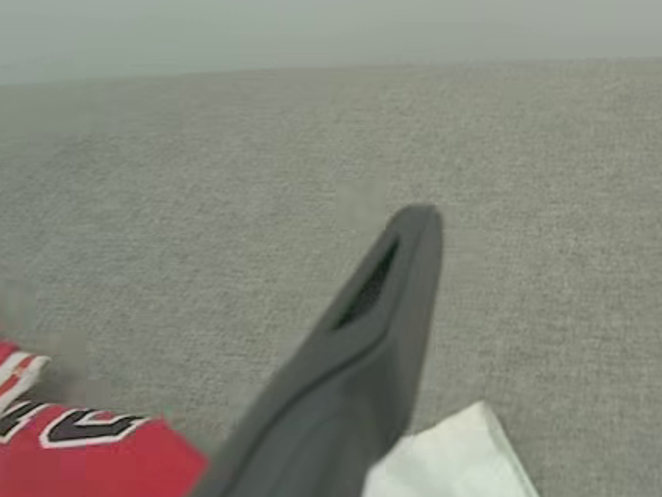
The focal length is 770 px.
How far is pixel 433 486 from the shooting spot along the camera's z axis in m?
0.24

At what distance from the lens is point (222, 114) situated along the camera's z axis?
48.0 centimetres

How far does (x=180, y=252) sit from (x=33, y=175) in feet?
0.45

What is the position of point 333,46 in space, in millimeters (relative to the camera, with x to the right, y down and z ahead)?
(1, -174, 679)

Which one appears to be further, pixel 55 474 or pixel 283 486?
pixel 55 474

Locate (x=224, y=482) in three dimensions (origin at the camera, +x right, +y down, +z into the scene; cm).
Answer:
(-0.9, 2.0, 7.5)

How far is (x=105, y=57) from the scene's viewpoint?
2.575 ft

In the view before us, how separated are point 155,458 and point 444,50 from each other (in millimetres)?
460

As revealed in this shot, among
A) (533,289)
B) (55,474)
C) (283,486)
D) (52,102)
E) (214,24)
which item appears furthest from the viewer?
(214,24)

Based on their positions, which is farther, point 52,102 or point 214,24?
point 214,24

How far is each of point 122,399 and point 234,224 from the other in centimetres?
9.4

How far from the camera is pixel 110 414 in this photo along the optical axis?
0.29 metres

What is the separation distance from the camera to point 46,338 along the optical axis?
0.36 m

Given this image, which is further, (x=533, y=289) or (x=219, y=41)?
(x=219, y=41)

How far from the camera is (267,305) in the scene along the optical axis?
331 mm

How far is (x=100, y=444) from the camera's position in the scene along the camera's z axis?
0.27 m

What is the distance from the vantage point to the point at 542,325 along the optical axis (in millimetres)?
275

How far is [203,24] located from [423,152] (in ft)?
1.29

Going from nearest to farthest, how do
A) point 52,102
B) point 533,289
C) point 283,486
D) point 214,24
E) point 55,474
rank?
point 283,486 < point 55,474 < point 533,289 < point 52,102 < point 214,24

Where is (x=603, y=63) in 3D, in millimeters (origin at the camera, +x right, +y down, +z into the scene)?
(154, -109, 423)

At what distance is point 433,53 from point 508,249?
372 mm

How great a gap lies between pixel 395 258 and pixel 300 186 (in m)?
0.29

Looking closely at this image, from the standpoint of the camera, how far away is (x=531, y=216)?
0.32 meters
